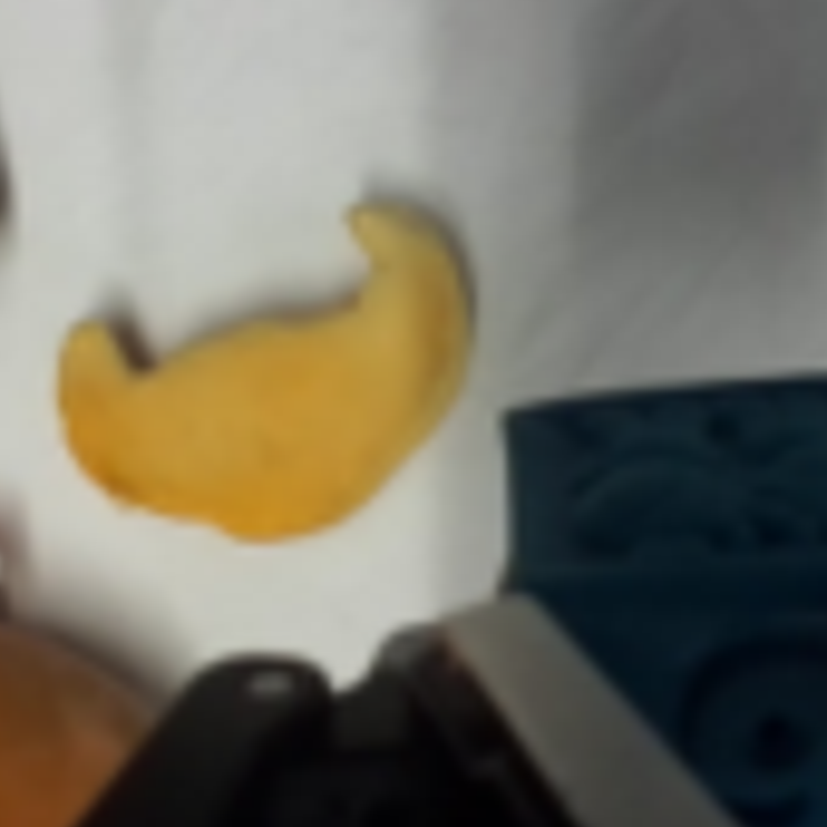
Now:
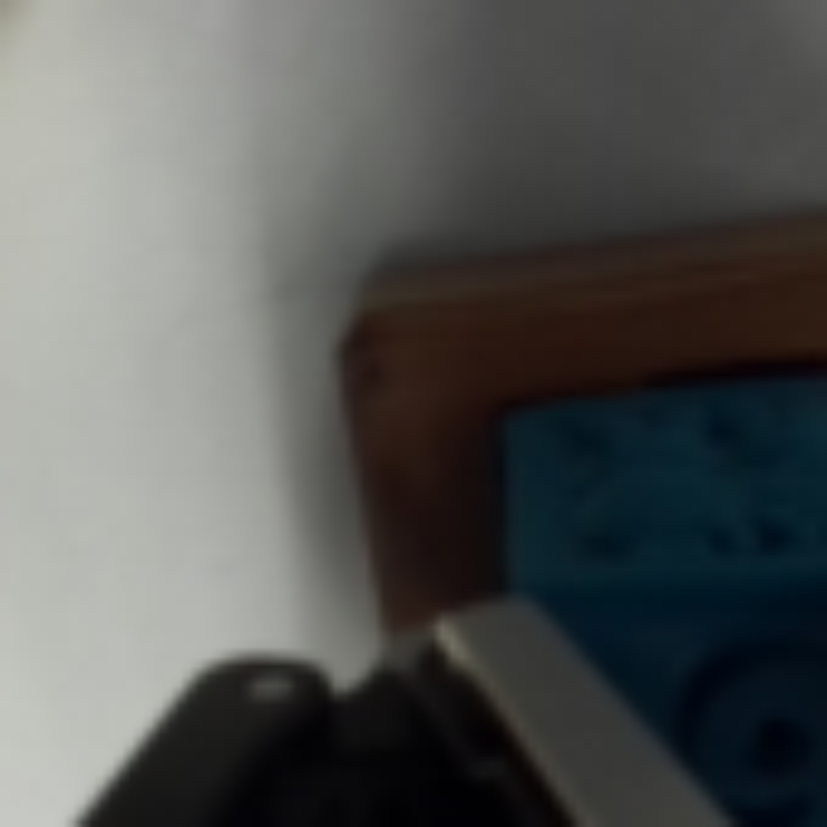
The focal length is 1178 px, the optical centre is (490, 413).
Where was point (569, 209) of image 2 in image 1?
hidden
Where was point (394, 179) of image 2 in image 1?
hidden
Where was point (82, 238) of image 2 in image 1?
[453, 561]
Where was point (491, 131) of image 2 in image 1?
hidden
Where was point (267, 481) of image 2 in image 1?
hidden
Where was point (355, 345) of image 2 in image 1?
hidden
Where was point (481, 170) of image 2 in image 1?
hidden
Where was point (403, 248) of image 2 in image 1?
hidden
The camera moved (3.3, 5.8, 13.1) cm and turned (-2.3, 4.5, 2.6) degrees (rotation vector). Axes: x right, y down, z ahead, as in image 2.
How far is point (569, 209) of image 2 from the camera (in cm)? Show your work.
Match in image 1: hidden, so can't triangulate
Depth ≈ 19.3 cm
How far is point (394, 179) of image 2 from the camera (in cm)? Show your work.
Match in image 1: hidden, so can't triangulate
Depth ≈ 19.1 cm
